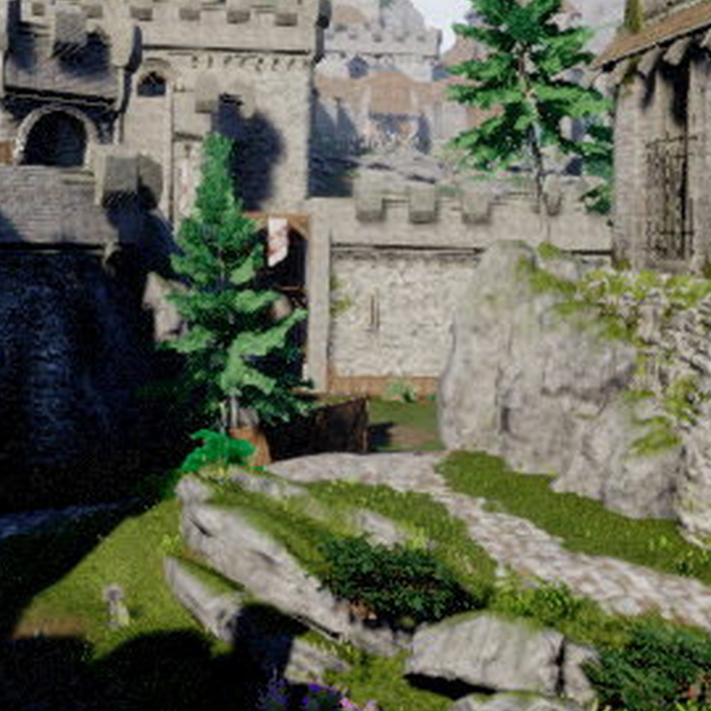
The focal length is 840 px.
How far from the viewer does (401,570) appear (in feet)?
49.3

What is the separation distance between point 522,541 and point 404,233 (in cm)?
3084

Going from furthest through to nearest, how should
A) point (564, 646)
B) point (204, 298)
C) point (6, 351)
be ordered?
point (6, 351) → point (204, 298) → point (564, 646)

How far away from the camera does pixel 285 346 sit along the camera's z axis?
27875 millimetres

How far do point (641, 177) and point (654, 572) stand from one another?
34.9ft

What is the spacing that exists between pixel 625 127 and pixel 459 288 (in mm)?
25909

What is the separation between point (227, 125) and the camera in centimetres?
4740

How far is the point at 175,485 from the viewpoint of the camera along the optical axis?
74.0 feet

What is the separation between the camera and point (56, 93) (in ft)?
100

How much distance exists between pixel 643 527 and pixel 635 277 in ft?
22.9

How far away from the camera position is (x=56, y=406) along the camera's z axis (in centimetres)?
2748

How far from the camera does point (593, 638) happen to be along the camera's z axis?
15.0m

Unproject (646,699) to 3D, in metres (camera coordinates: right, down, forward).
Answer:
(3.70, 4.40, 12.87)

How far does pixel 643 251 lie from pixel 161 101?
31373 millimetres

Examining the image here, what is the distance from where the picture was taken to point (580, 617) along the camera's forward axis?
15.3 m

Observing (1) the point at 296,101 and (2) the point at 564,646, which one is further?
(1) the point at 296,101

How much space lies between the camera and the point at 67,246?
90.9 ft

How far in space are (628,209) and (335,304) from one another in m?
25.7

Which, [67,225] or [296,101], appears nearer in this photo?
[67,225]

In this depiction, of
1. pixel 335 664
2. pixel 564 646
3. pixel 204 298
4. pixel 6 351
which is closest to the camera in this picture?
pixel 564 646

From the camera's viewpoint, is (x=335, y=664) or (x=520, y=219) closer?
(x=335, y=664)

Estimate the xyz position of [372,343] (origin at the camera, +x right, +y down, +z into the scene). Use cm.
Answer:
(69, -94, 4844)

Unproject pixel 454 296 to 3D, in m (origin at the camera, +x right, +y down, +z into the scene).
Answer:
(5.27, -3.64, 49.02)
